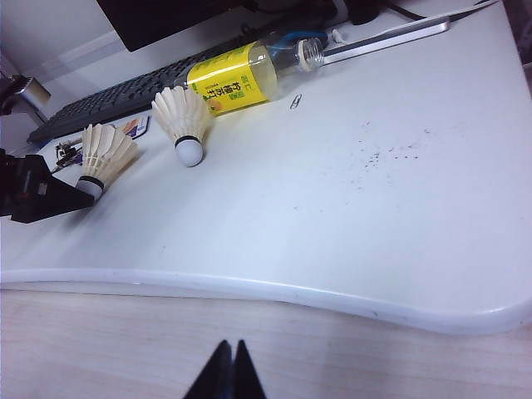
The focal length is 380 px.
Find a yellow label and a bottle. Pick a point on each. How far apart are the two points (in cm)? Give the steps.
Yellow label: at (224, 79), depth ≈ 41.9 cm
Bottle: at (241, 78), depth ≈ 41.0 cm
Difference in the image plane ≈ 1.9 cm
Depth difference = 41.9 - 41.0 = 0.9 cm
Distance = √(difference in the image plane² + depth difference²) = √(1.9² + 0.9²) = 2.1 cm
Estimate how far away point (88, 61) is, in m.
0.753
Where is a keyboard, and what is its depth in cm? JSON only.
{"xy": [131, 96], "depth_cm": 61.3}
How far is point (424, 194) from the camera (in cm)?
22.5
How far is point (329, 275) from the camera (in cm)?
21.0
